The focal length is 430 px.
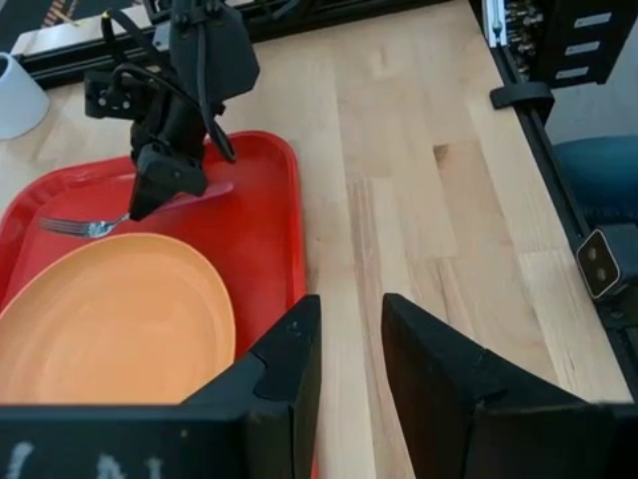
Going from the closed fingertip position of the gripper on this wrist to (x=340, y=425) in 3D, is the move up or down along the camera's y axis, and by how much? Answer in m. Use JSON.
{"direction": "down", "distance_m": 0.123}

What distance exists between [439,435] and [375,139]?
0.429 m

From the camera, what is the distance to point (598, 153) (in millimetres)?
605

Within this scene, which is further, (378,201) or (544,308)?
(378,201)

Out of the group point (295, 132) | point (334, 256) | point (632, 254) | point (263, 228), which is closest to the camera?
point (632, 254)

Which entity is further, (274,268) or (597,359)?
(274,268)

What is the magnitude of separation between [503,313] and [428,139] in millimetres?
201

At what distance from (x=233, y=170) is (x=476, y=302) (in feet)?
0.961

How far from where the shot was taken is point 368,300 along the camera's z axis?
378mm

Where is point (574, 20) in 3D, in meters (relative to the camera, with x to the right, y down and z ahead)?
(0.349, -0.299, 0.590)

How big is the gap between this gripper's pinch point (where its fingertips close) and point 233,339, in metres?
0.255

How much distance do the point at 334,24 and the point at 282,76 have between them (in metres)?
0.113

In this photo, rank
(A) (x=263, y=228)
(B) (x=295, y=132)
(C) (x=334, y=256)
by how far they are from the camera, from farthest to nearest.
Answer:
(B) (x=295, y=132) → (A) (x=263, y=228) → (C) (x=334, y=256)

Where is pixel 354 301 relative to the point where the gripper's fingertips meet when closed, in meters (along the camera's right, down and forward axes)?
(0.022, 0.034, 0.270)

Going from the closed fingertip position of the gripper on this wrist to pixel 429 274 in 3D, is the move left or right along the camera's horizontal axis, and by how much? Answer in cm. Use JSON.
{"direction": "right", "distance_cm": 8.9}

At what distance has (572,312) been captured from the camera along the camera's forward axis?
341mm

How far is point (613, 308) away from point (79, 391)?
0.450 meters

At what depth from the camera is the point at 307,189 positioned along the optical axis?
0.455 meters

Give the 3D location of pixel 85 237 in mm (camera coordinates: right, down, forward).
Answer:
(-264, -2, 480)

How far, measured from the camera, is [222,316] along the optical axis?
1.204 ft

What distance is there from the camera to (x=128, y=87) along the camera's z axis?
0.355 metres

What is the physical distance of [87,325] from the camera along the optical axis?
1.353 feet

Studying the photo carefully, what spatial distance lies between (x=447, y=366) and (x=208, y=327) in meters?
0.340

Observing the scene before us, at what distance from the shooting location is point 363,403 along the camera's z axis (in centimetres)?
33.5

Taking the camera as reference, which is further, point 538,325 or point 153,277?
point 153,277

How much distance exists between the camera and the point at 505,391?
6.0 centimetres

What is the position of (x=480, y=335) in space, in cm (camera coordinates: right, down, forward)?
(12.9, 7.7, 34.5)
